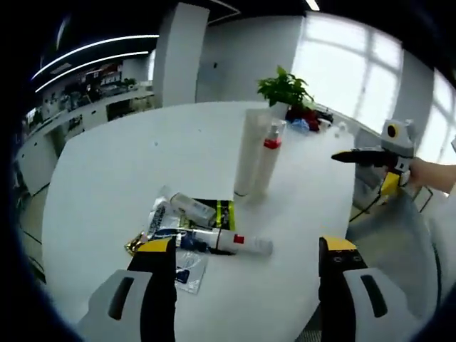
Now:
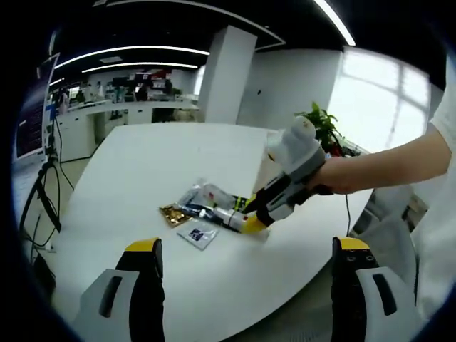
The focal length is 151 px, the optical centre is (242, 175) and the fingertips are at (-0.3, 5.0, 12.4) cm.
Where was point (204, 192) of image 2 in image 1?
[173, 207]
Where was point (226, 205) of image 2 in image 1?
[205, 222]
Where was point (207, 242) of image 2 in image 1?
[198, 281]
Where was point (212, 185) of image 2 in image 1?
[181, 196]
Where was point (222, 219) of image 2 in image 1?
[206, 243]
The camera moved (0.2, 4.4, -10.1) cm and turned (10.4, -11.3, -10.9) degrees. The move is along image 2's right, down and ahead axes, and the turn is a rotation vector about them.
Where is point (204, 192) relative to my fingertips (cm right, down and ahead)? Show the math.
Match in image 1: (173, 207)
Lens distortion: small
Without the rotation = (173, 207) rotated by (-10.4, 11.3, 10.9) degrees = (197, 223)
Disparity in y = 223 - 192 = 31 px
Pixels from centre = 223 - 175 = 48 px
Depth = (focal length * move down - pixels from centre * move ahead) / disparity = (151 * 4.4 - 48 * (-10.1)) / 31 = (664.4 - (-484.8)) / 31 = 1149.2 / 31 = 37.1 cm
Right of the camera ≈ -9.5 cm
Down from the camera ≈ 4.3 cm
Offset = (right, down, depth) - fingertips = (-9.5, 4.3, 37.1) - (-0.3, 5.0, 12.4) = (-9.2, -0.7, 24.7) cm
Between the fingers? no
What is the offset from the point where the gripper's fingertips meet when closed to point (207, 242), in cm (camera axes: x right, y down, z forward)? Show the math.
Match in image 1: (198, 281)
Lens distortion: too large to triangulate
Estimated depth ≈ 25.2 cm
Right of the camera ≈ -6.4 cm
Down from the camera ≈ 12.2 cm
Offset = (right, down, depth) - fingertips = (-6.4, 12.2, 25.2) - (-0.3, 5.0, 12.4) = (-6.1, 7.2, 12.8) cm
Between the fingers? no
